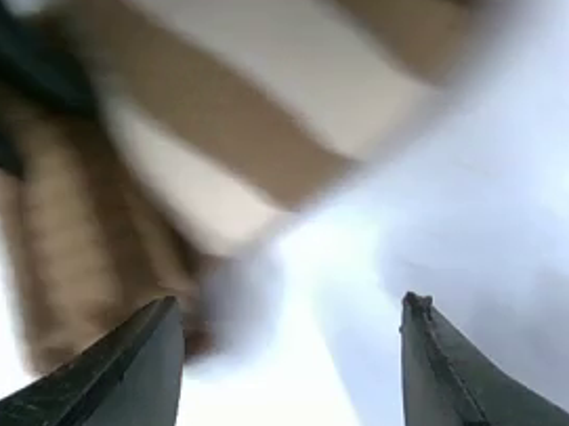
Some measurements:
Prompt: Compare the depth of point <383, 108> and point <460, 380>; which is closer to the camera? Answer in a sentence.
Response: Point <460, 380> sits closer.

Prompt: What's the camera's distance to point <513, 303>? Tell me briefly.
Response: About 16.6 cm from the camera.

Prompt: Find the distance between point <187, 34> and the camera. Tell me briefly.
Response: 17.2 cm.

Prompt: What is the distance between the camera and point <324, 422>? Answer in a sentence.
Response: Point <324, 422> sits about 21.0 cm away.

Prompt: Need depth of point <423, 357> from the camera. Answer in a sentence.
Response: It's 11.7 cm away.

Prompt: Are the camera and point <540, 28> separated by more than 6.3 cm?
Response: yep

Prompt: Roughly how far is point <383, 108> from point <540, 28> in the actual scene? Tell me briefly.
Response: Looks like 3.3 cm.

